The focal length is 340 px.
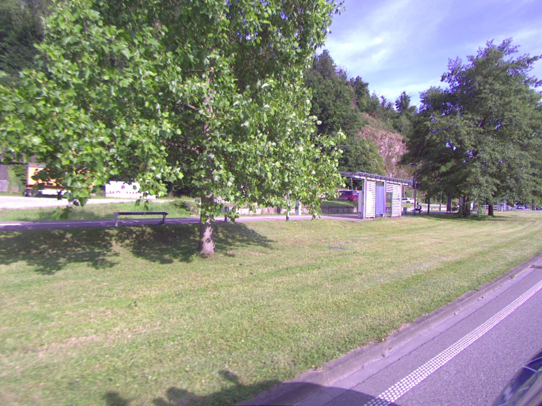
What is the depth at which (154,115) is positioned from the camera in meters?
6.06

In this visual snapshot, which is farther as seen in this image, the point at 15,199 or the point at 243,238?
the point at 15,199

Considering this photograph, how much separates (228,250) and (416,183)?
25.9 m

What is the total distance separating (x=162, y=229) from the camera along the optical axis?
11344 millimetres

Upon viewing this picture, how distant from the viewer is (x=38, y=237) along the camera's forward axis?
8.67 m

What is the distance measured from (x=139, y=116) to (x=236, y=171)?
2.12m

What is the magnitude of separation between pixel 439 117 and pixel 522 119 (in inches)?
221

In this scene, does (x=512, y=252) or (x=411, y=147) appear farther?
(x=411, y=147)

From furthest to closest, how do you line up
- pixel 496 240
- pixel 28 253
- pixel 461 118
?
pixel 461 118, pixel 496 240, pixel 28 253

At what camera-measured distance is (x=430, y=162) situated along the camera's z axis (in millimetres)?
29733

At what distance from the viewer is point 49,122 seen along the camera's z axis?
15.9ft

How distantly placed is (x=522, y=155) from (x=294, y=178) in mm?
24936

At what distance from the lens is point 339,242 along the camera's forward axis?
1246 cm

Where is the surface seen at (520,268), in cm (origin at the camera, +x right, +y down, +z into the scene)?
(534, 135, 738)

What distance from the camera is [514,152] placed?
80.4 ft

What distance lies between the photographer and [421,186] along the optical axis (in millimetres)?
31619

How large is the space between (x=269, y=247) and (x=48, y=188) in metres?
36.6

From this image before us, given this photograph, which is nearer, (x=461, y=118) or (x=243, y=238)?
(x=243, y=238)

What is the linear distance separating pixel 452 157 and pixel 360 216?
53.0 feet

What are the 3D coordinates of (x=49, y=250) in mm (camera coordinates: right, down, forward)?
(-5574, 1168, 8357)

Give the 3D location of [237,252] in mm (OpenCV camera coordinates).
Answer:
(-912, 1331, 9279)

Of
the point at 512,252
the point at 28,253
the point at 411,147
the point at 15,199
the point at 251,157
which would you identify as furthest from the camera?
the point at 411,147

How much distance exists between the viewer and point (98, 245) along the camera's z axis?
30.4ft
